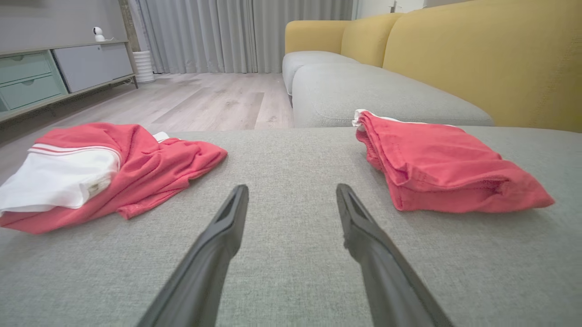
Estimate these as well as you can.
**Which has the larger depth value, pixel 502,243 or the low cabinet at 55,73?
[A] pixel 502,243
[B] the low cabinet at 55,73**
B

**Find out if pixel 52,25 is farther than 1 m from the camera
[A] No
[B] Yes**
B

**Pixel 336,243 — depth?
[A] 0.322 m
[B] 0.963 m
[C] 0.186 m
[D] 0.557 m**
C

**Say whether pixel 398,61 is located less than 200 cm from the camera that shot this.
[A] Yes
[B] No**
A

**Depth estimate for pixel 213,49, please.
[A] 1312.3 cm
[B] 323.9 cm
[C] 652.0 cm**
B

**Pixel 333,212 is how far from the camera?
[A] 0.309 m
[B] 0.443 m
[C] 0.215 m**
C

